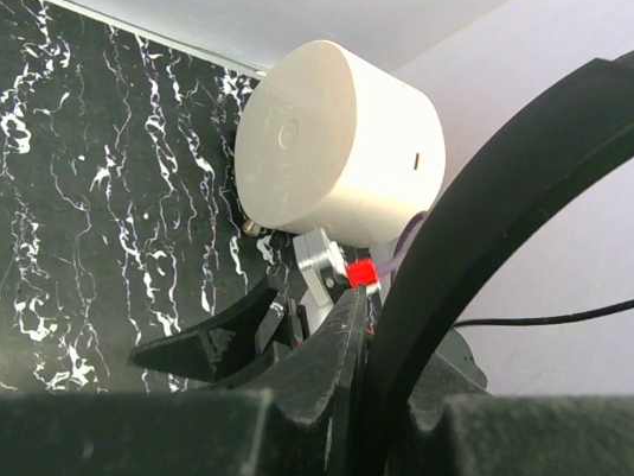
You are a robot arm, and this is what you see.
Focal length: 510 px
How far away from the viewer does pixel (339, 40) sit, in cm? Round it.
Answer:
I'd estimate 84 cm.
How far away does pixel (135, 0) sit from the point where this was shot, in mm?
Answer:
It's 688 mm away.
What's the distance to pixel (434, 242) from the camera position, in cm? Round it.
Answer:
8 cm from the camera.
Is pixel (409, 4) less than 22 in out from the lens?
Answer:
No
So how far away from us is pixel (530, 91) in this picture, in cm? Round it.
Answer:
Around 76 cm.
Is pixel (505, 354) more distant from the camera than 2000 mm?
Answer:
No
